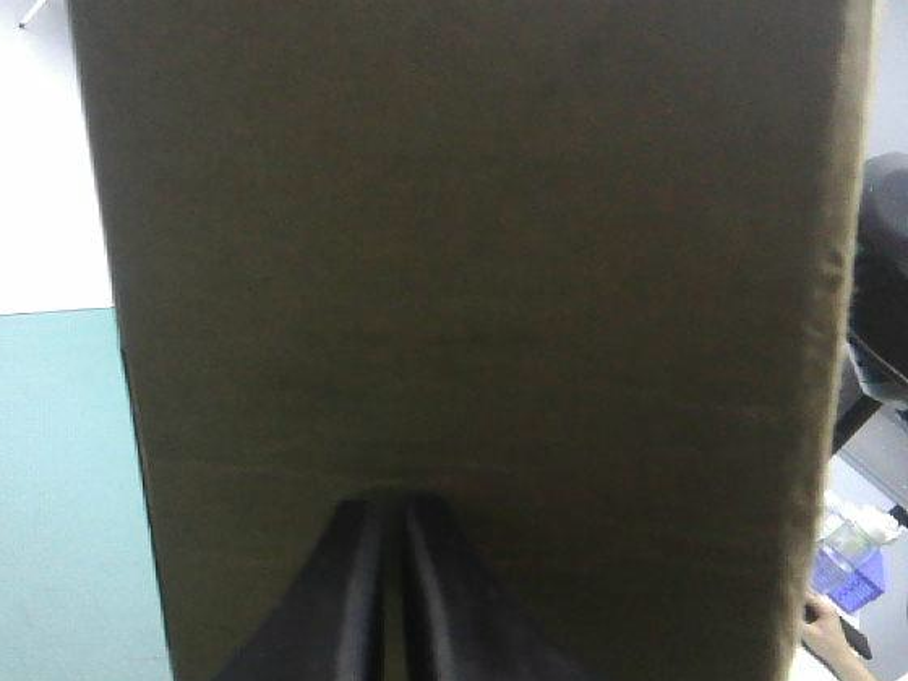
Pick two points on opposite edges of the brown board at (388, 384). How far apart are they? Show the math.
Actual size ≈ 9.5 cm
Opposite edges: (132, 384), (832, 384)
Size in the image = 832 - 132 = 700 px
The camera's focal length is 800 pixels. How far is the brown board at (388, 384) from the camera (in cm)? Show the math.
Depth = focal length × actual size / size in the image = 800 × 9.5 / 700 = 10.9 cm
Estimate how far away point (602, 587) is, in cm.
11.2
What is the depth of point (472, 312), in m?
0.106
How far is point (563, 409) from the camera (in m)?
0.107
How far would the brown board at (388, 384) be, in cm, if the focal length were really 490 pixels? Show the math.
Depth = focal length × actual size / size in the image = 490 × 9.5 / 700 = 6.7 cm
